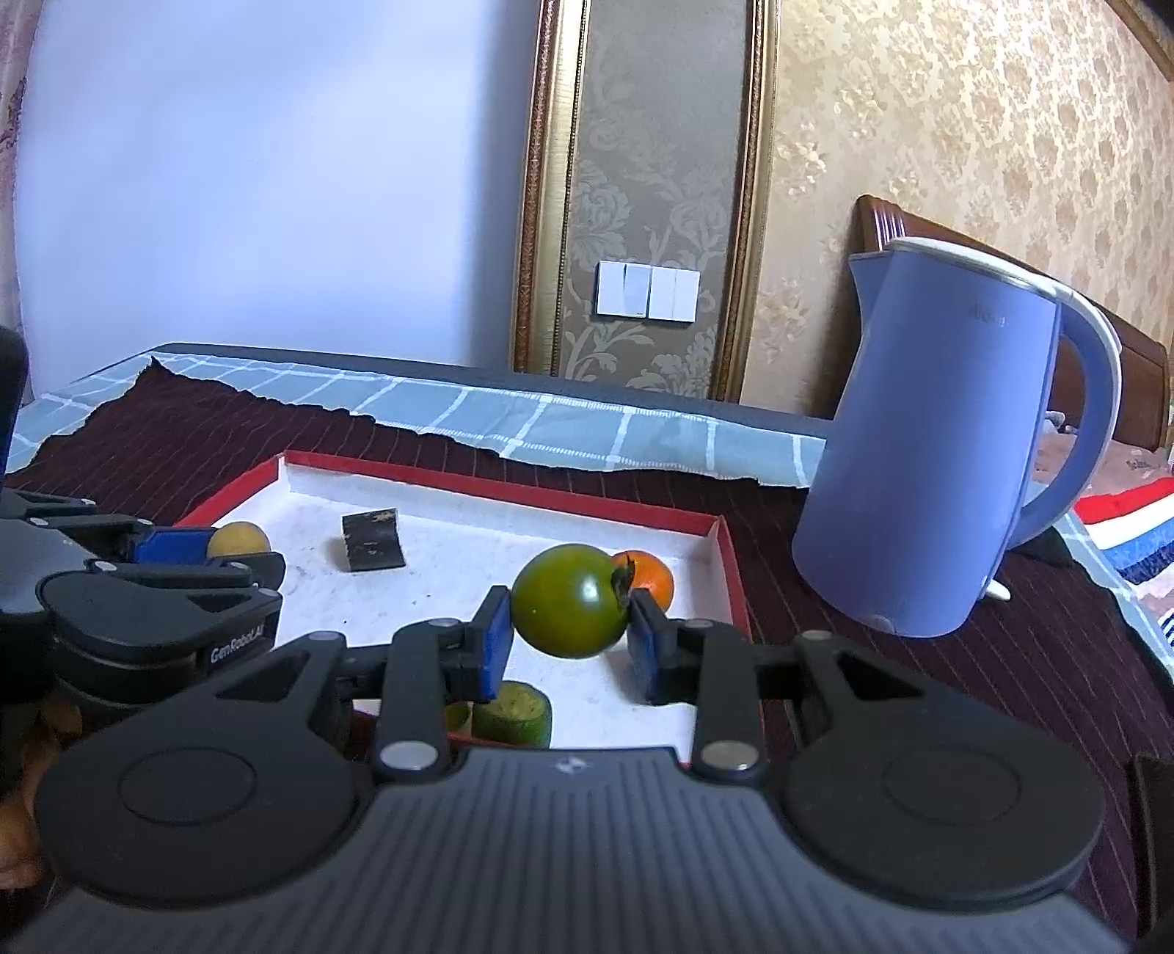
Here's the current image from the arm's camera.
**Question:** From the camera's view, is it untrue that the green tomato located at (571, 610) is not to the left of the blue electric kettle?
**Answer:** yes

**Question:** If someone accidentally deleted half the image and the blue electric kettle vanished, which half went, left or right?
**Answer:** right

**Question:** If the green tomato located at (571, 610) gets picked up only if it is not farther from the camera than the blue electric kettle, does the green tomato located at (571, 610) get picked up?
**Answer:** yes

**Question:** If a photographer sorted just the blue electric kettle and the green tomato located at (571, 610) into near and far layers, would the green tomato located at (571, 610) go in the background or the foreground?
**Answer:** the foreground

